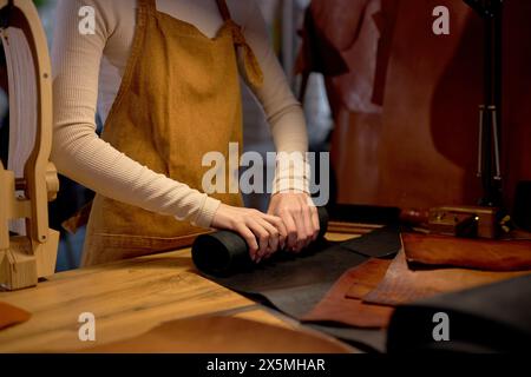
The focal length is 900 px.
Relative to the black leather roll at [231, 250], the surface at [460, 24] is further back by 0.74 m.
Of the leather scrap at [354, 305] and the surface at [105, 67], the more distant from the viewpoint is the surface at [105, 67].
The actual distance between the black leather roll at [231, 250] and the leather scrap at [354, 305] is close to 0.34 m.
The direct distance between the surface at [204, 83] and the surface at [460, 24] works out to 0.86 m.
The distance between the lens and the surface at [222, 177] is 2.38 m.
